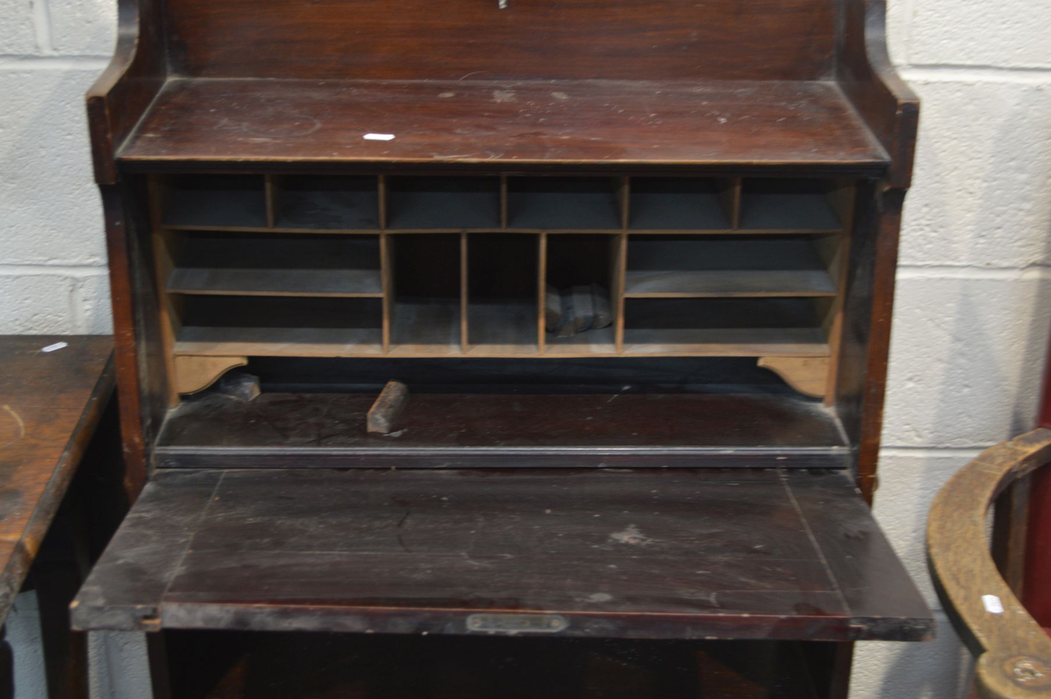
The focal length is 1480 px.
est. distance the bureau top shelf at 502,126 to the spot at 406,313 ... 0.28 metres
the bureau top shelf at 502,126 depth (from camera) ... 1.40 metres
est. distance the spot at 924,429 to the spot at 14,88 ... 1.16 metres
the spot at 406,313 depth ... 1.59 metres
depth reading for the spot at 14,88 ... 1.67 metres
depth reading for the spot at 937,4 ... 1.65 metres
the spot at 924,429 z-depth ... 1.85 metres
